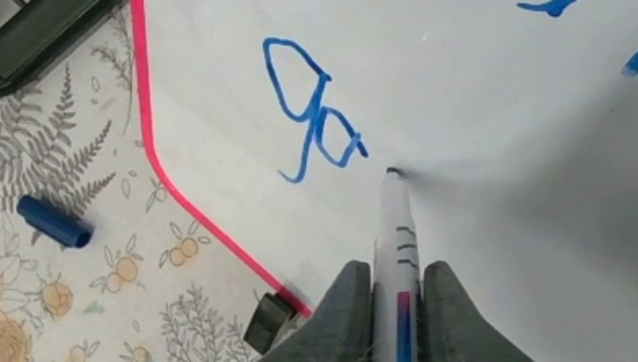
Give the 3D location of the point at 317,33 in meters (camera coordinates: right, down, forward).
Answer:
(0.000, -0.040, 0.192)

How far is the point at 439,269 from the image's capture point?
136 millimetres

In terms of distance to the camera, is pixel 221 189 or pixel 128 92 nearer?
pixel 221 189

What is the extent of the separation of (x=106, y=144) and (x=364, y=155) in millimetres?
211

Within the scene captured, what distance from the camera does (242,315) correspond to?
0.339 m

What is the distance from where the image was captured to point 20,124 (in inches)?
15.82

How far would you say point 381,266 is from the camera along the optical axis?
14.3 centimetres

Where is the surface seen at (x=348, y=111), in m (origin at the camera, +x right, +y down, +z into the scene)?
(0.009, -0.020, 0.202)

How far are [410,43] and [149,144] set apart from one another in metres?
0.169

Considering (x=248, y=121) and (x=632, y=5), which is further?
(x=248, y=121)

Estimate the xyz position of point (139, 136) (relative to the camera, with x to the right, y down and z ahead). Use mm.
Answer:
(-90, -23, 373)

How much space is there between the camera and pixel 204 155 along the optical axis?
0.282 metres

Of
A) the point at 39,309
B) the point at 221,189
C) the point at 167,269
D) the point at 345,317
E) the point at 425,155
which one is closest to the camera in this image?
the point at 345,317

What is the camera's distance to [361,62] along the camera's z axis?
186 millimetres

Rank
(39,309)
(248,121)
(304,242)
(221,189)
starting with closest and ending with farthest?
(248,121) → (304,242) → (221,189) → (39,309)

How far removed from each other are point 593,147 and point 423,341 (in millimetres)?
63

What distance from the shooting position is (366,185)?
0.215 metres

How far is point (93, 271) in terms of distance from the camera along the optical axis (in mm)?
373

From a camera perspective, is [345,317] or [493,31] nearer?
[345,317]

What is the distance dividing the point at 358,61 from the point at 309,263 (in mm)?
107

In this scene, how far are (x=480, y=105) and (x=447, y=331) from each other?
7.6 cm

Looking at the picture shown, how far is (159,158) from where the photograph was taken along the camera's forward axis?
31.4 cm

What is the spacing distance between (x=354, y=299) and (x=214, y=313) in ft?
0.773
